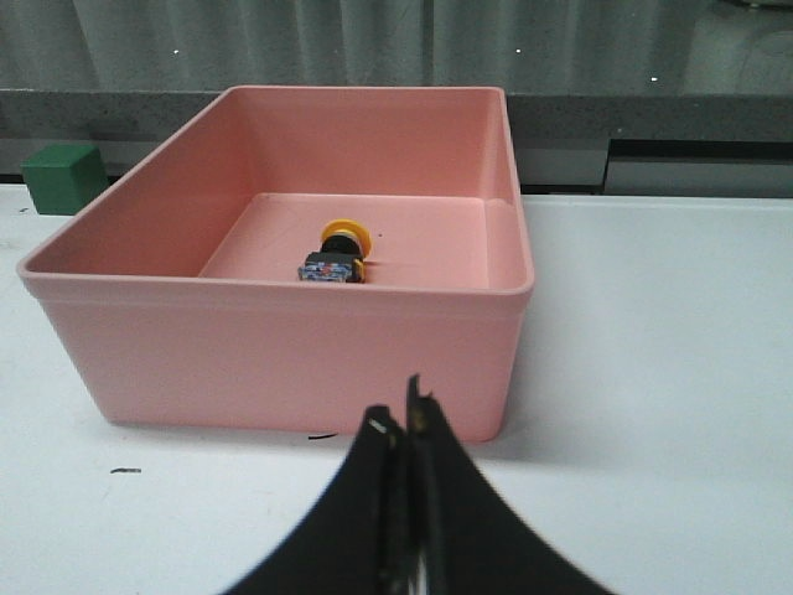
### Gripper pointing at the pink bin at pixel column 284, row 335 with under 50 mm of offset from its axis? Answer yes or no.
No.

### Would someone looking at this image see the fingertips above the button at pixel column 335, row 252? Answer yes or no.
No.

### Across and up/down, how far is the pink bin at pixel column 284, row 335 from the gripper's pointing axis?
54 mm to the left, 51 mm down.

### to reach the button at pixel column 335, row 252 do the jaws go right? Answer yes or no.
No.

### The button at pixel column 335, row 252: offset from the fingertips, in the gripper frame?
46 mm to the left, 61 mm down, 316 mm forward.

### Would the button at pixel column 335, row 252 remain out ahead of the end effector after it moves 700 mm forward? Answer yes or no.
No.

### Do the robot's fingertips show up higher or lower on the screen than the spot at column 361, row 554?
Higher.

